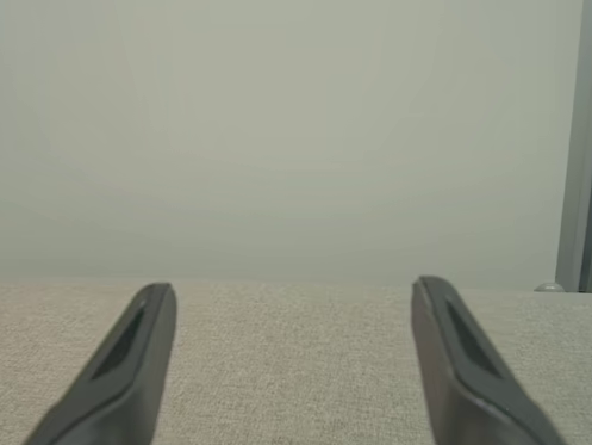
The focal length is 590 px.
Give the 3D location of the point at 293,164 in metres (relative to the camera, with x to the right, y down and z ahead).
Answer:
(-0.002, -0.079, 0.795)

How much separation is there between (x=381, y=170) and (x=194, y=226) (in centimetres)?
28.4

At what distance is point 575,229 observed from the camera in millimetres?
753

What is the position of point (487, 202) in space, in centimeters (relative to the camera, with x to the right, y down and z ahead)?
(24.5, -2.6, 76.0)

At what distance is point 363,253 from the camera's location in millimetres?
821

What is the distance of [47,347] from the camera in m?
0.439

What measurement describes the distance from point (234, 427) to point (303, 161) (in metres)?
0.493

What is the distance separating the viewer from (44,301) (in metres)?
0.528

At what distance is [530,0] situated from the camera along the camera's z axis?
66.7 centimetres

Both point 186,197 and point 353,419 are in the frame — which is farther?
point 186,197

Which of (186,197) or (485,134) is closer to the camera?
(485,134)

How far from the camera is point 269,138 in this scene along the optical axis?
79.0cm

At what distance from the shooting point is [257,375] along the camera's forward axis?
386mm

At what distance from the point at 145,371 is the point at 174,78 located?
0.744m

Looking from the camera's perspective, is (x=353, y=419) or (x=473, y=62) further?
(x=473, y=62)

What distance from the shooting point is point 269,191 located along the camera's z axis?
0.818m

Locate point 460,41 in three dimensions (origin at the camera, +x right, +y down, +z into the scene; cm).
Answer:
(19.5, -21.5, 69.7)

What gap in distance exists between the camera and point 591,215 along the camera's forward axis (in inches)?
29.48

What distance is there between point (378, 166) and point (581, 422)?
47.9 cm

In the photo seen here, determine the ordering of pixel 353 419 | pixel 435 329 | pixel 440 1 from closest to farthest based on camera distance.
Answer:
pixel 435 329 → pixel 353 419 → pixel 440 1

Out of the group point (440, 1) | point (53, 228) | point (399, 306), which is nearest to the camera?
point (399, 306)

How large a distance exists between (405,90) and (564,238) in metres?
0.276

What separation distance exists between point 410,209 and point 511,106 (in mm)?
178
